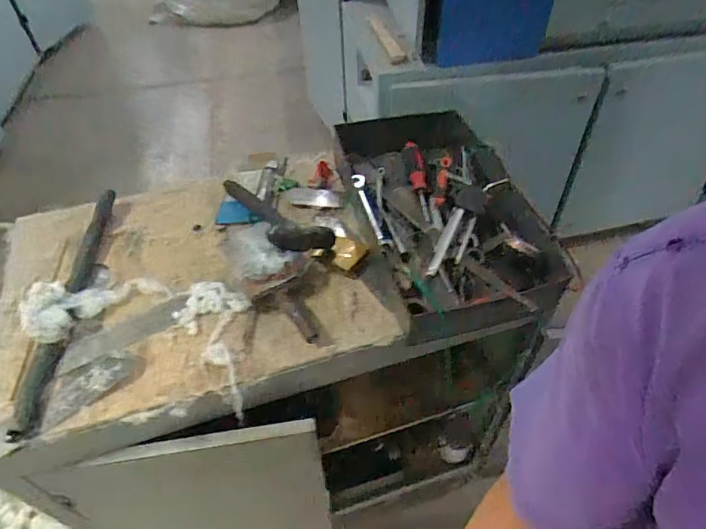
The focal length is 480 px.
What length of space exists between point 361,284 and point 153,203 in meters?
0.424

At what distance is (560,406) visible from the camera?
33.8 centimetres

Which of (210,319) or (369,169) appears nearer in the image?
(210,319)

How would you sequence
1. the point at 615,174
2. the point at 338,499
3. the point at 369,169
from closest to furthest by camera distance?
the point at 369,169 → the point at 338,499 → the point at 615,174

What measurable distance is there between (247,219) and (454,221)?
347 mm

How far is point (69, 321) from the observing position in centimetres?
66.5

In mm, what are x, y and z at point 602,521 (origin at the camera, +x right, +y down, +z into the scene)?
(170, 175, 328)

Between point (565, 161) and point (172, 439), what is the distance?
1.562 metres

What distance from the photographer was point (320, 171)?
88.5cm

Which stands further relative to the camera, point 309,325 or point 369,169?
point 369,169

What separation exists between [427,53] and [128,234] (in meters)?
0.999

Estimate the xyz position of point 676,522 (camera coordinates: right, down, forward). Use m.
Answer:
(0.182, 0.146, 0.271)

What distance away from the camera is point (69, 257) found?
782mm

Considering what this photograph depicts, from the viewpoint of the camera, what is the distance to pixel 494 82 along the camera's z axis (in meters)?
1.453

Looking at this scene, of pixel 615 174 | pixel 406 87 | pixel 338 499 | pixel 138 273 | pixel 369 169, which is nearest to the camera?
pixel 138 273

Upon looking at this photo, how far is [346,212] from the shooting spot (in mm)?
850

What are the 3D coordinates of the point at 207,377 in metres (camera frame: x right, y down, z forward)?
(-0.187, 0.146, 0.622)

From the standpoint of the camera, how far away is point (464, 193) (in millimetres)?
768

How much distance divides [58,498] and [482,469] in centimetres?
92.7

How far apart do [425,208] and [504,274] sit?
15.7cm

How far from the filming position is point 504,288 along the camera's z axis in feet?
2.096

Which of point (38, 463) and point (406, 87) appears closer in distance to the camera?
point (38, 463)

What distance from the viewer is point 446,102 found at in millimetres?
1486
